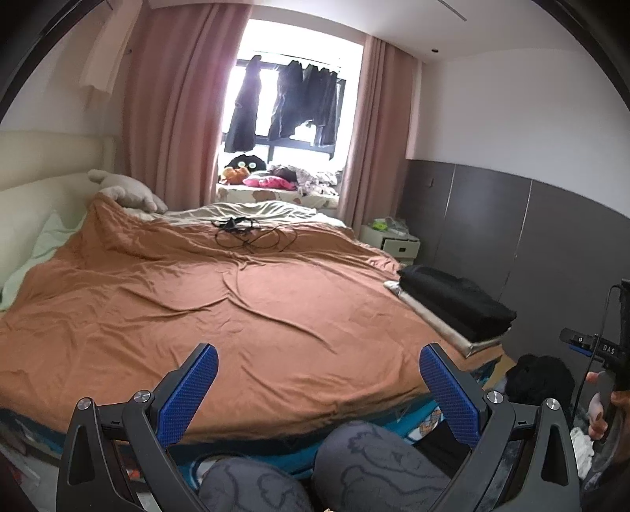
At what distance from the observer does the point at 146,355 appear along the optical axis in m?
0.39

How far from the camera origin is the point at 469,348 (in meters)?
0.52

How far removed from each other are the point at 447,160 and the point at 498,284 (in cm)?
109.7

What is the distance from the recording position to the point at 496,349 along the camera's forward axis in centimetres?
61.2

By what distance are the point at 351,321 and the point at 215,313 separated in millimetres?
353

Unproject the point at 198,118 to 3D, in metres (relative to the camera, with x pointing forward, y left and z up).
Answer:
(1.339, 0.850, 1.116)

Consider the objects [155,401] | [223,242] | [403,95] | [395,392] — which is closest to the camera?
[155,401]

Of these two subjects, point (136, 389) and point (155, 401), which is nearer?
point (155, 401)

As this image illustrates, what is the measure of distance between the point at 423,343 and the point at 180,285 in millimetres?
731

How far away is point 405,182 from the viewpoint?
2.17 meters

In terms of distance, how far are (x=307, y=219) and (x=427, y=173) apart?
4.228 ft

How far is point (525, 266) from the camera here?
1116mm

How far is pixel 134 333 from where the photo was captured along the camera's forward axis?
43.9 centimetres

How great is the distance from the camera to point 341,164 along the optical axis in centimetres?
239.9

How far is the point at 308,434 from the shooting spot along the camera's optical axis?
37.8 cm

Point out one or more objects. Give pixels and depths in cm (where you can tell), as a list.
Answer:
- pale plush toy (130, 191): 94.8 cm
- bright window (295, 51)

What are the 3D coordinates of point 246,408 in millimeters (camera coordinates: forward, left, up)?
(341, 113, -219)

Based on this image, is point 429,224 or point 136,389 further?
point 429,224
